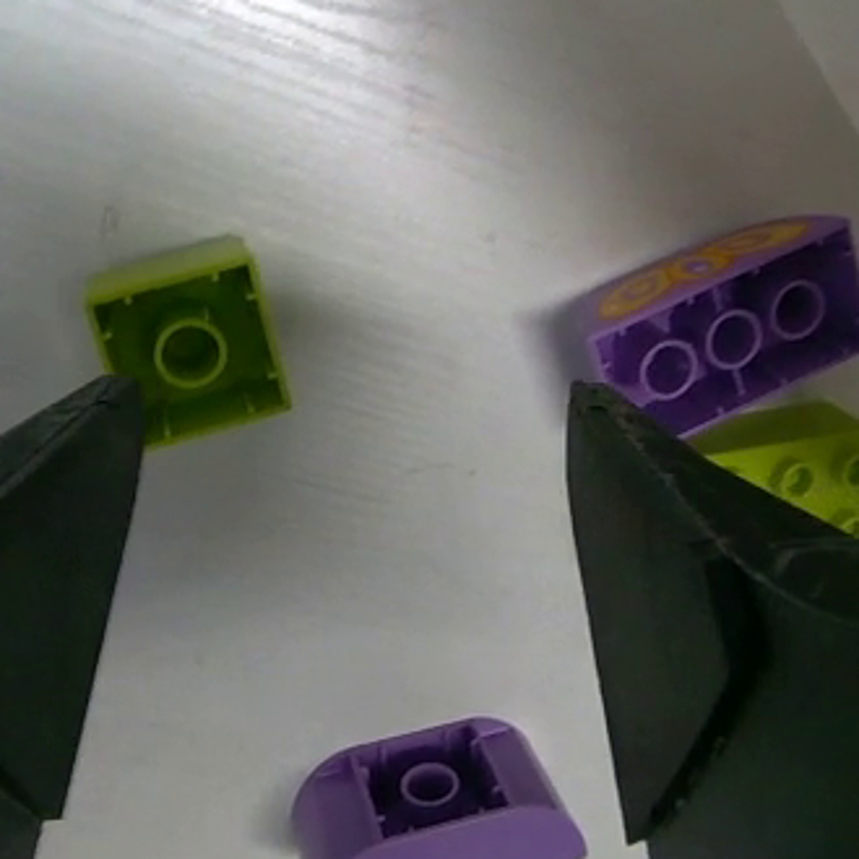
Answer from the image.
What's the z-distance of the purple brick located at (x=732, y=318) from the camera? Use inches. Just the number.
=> 8.7
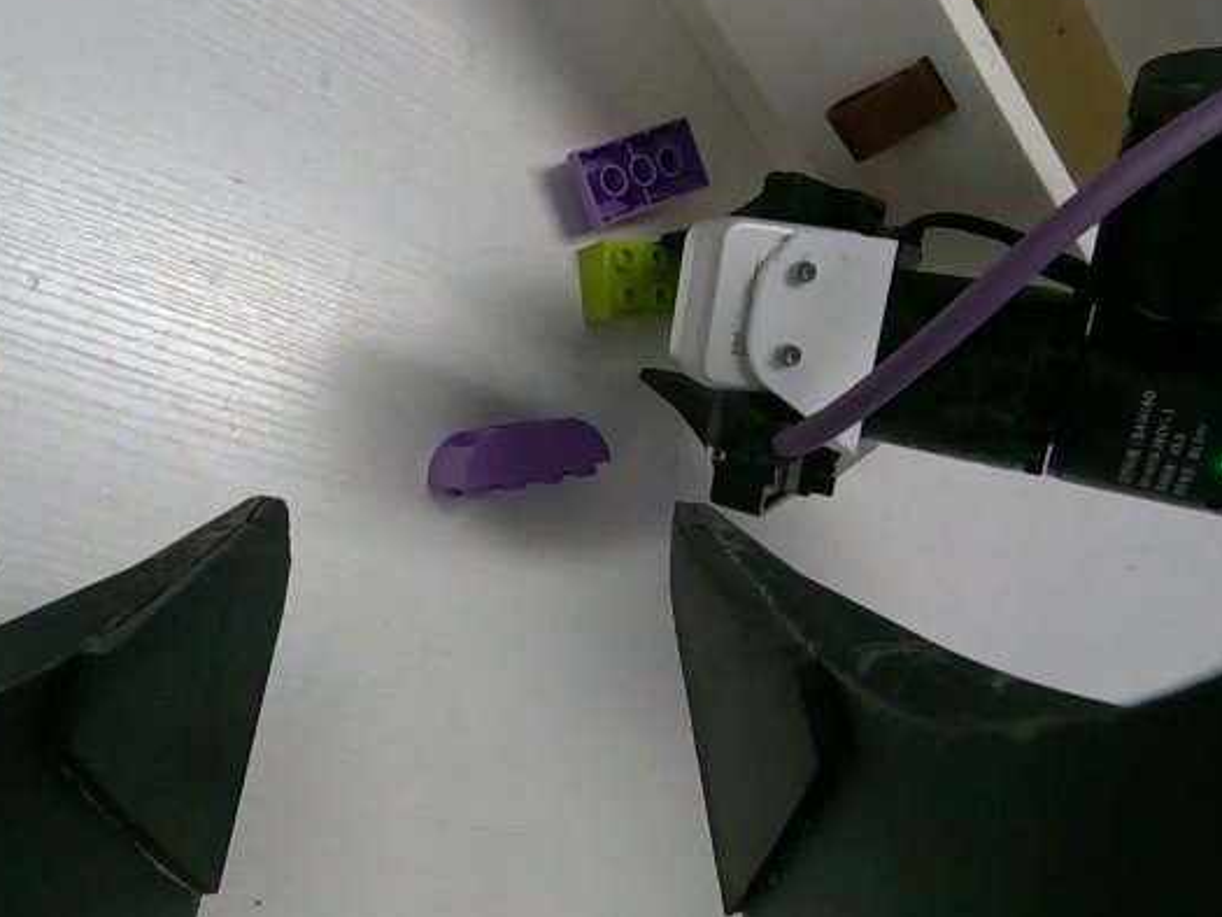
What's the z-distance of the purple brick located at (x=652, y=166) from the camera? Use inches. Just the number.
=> 14.9
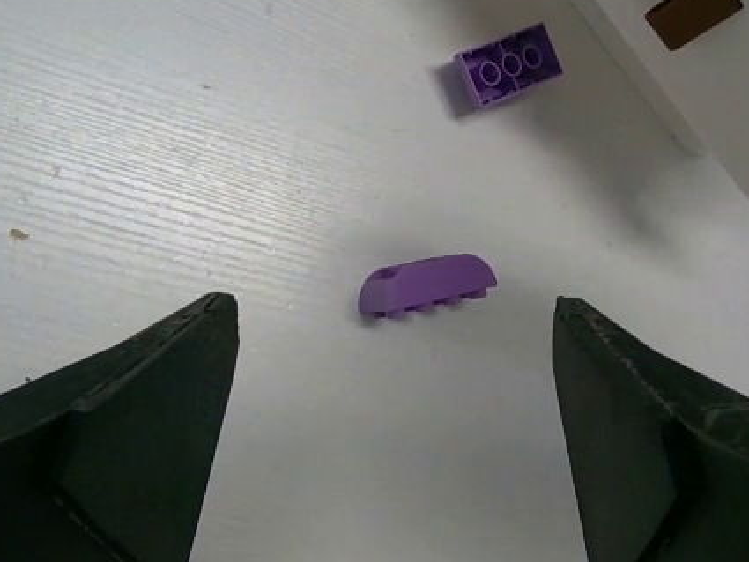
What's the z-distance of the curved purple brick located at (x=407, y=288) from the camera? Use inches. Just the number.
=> 12.7
